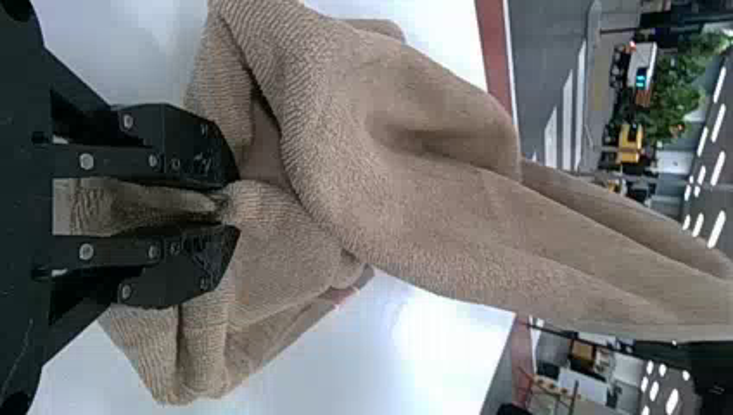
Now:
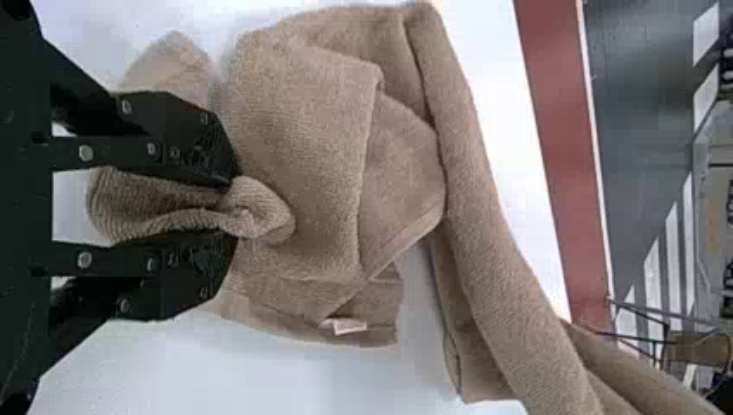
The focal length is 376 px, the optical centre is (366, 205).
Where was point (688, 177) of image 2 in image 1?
[583, 46]
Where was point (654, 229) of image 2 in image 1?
[554, 98]
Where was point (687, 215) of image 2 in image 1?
[579, 84]
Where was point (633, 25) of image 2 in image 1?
out of view
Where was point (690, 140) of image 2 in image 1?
[587, 7]
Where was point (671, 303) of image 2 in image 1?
[564, 163]
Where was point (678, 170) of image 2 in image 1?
[575, 39]
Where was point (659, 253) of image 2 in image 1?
[557, 120]
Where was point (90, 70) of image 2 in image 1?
out of view
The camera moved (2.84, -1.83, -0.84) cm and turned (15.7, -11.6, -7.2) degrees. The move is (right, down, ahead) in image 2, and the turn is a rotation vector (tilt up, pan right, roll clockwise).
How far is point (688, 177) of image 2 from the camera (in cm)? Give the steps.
In image 1: (583, 46)
Lens distortion: small
Corrected for the turn = (583, 46) rotated by (-15.7, 11.6, 7.2) degrees = (693, 177)
Shift in x = 693 - 688 = 5 px, too small to triangulate
Estimated depth ≈ 499.1 cm
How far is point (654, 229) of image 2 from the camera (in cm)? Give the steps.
In image 1: (554, 98)
Lens distortion: small
Corrected for the turn = (554, 98) rotated by (-15.7, 11.6, 7.2) degrees = (660, 228)
Shift in x = 660 - 654 = 6 px, too small to triangulate
Estimated depth ≈ 396.6 cm
